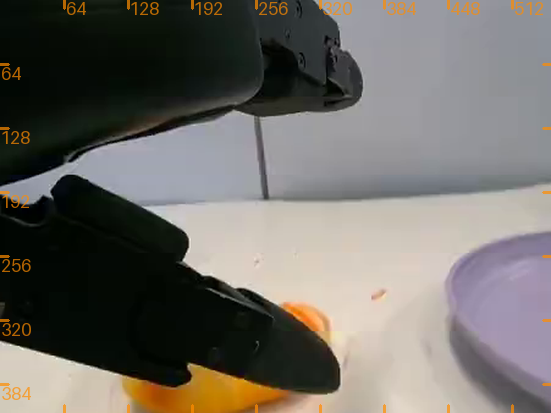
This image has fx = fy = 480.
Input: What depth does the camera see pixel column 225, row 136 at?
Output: 56.7cm
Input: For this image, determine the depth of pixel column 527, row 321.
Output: 26.2cm
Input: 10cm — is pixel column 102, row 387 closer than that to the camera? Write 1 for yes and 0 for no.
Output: 0
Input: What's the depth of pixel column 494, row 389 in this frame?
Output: 21.8cm
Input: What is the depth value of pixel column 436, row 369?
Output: 23.7cm
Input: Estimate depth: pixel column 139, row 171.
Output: 59.7cm
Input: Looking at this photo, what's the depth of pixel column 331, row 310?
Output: 30.7cm
